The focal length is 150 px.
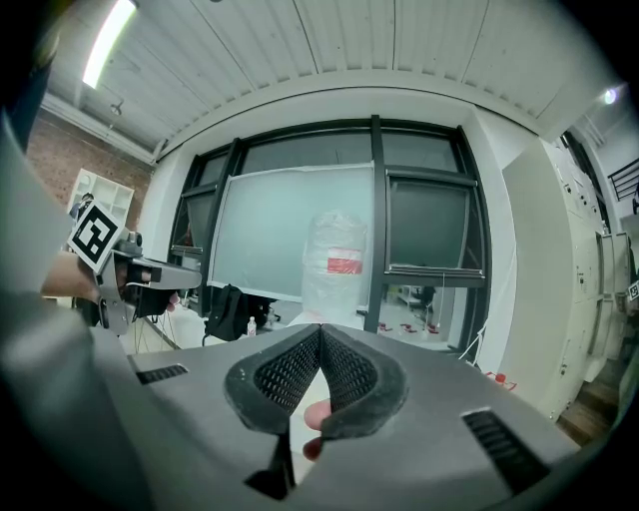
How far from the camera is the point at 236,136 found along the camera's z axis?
5.186 ft

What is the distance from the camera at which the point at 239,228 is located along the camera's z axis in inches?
57.35

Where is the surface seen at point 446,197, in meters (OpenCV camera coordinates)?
(1.118, -0.466, 1.067)

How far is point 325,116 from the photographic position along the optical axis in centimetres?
129.9

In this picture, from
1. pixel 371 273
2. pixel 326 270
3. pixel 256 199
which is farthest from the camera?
pixel 256 199

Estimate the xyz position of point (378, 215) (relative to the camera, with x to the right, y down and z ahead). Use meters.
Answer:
(0.444, -0.263, 1.087)

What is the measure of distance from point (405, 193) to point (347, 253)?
3.230ft

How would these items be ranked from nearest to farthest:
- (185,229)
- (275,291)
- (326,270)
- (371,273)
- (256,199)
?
(326,270) < (371,273) < (275,291) < (256,199) < (185,229)

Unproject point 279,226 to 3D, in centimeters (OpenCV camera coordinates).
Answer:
(-37.3, -21.7, 134.2)

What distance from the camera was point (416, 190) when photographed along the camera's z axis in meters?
1.129

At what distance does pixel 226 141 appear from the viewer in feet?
5.403

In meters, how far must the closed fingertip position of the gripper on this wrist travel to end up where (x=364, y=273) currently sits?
1.064

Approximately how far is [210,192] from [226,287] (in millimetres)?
1266

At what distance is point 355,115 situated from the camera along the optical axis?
4.048 feet

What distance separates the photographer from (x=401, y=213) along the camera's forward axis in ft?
3.742

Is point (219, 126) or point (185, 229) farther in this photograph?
point (185, 229)

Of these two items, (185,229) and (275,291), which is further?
(185,229)

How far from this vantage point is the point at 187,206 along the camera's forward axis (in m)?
1.791

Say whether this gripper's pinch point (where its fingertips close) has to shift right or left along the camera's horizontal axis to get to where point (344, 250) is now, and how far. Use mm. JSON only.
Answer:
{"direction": "right", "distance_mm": 101}

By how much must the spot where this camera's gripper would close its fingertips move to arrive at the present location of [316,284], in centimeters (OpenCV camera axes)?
(-0.9, 8.1, 46.1)

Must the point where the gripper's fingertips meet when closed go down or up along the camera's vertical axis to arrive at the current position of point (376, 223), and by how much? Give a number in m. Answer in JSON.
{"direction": "up", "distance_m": 0.253}

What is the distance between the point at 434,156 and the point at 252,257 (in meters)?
2.078

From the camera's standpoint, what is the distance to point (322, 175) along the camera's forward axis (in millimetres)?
1311

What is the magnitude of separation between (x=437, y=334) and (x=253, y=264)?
1892mm

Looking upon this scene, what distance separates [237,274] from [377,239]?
1335 millimetres

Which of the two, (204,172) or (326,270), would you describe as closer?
(326,270)

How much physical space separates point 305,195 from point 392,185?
762mm
